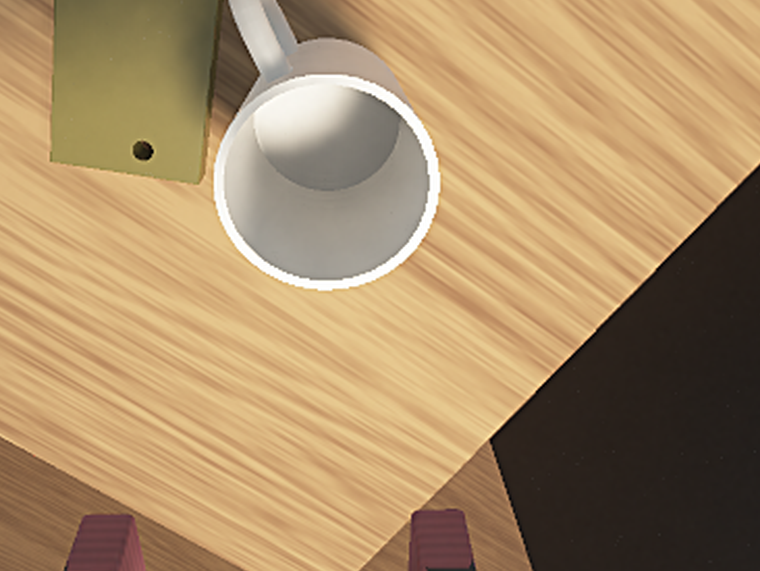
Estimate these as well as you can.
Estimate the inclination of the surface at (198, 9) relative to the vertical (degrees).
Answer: 90 deg
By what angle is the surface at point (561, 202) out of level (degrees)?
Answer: 0 deg
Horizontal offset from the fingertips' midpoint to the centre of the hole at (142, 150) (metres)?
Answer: 0.07m
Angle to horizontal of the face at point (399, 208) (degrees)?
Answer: 90 deg
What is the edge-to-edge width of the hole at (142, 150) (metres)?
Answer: 0.01m
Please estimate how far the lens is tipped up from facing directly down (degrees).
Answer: 26 deg
